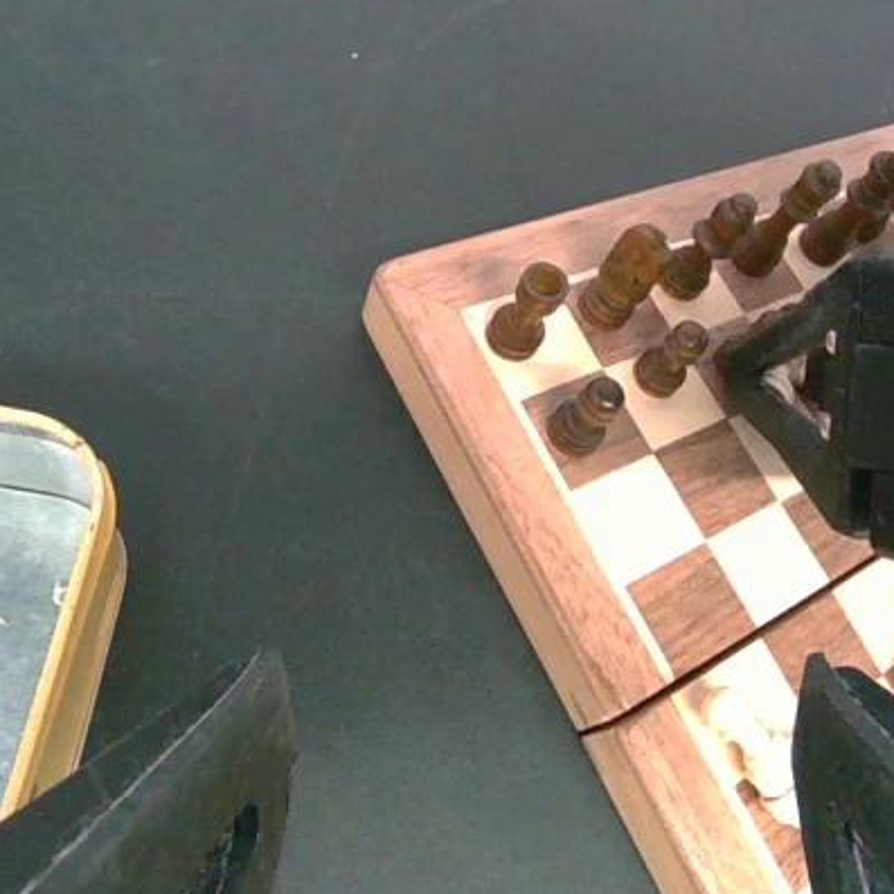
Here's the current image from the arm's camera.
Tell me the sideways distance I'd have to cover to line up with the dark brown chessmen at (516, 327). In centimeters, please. left 1.0 centimeters
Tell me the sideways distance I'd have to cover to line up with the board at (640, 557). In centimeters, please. right 2.5 centimeters
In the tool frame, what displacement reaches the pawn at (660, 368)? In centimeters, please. right 3.2 centimeters, down 3.2 centimeters, forward 17.2 centimeters
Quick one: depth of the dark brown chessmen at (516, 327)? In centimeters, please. roughly 25.0 centimeters
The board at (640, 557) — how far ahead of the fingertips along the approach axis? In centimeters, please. roughly 13.2 centimeters
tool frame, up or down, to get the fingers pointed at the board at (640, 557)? down
